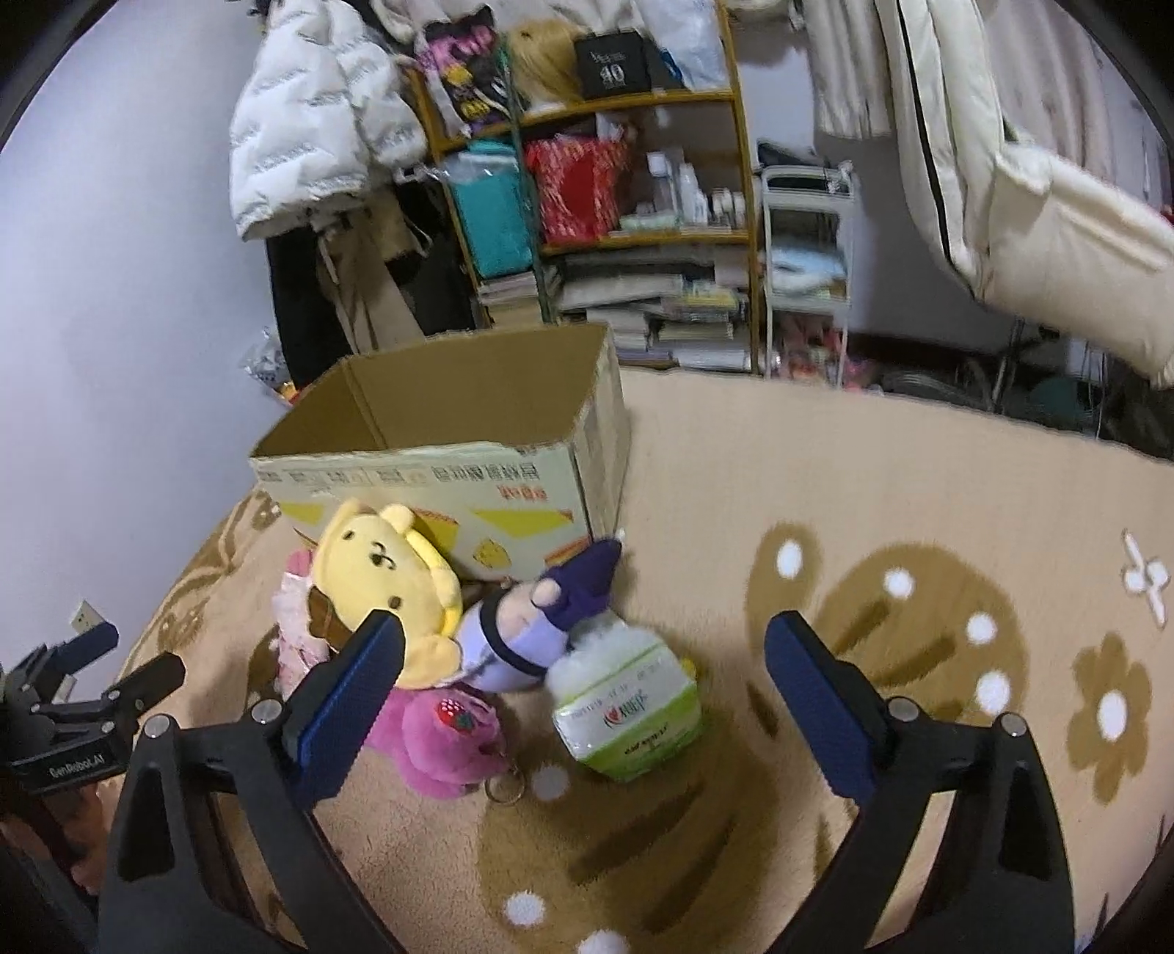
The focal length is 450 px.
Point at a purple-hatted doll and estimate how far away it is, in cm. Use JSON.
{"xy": [511, 637], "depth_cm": 20.0}
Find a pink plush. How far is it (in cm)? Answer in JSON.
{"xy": [442, 737], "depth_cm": 17.8}
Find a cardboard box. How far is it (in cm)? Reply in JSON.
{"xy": [499, 409], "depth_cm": 36.6}
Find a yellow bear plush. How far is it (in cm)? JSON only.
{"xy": [373, 561], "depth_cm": 20.8}
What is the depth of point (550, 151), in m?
0.77
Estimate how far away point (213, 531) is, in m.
0.44
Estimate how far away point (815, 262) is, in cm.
80.9
